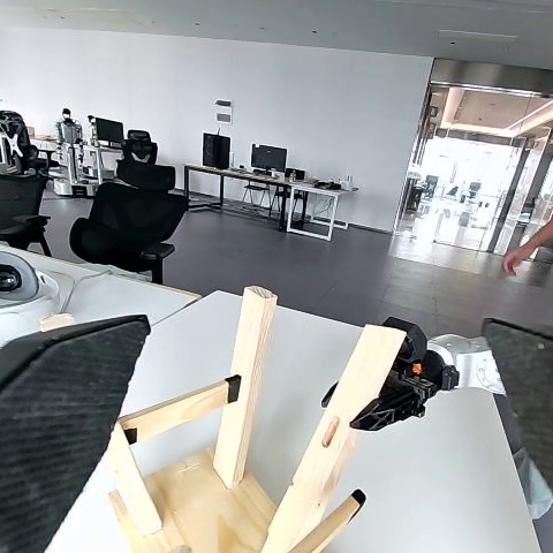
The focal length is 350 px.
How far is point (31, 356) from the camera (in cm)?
5.6
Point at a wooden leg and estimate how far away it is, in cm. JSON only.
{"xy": [259, 302], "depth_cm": 34.6}
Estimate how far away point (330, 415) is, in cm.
32.0
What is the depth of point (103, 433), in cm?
7.1
